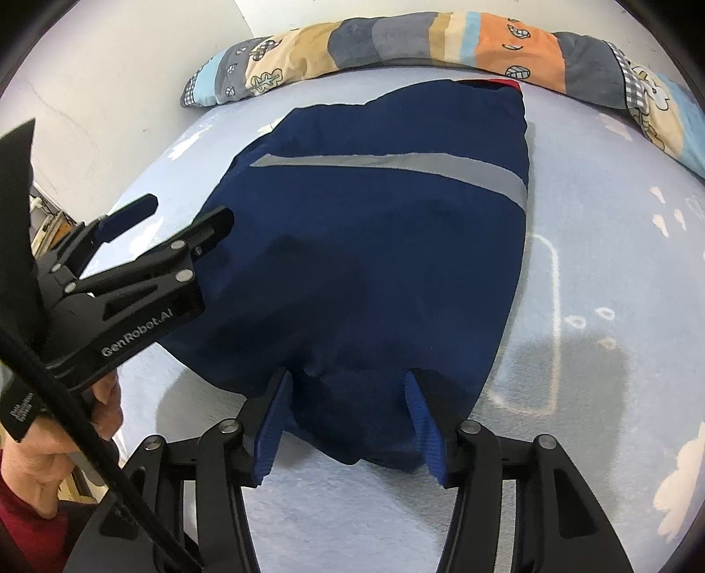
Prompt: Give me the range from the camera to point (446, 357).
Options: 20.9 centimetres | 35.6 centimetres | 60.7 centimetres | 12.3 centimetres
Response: 12.3 centimetres

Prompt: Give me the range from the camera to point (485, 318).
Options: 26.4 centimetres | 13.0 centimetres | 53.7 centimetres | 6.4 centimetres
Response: 13.0 centimetres

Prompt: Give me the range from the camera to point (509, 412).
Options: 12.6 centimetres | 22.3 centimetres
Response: 12.6 centimetres

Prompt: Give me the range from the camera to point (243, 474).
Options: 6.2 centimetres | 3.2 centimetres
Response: 6.2 centimetres

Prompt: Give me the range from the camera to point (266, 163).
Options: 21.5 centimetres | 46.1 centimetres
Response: 21.5 centimetres

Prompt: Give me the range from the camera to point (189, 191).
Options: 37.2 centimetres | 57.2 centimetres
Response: 37.2 centimetres

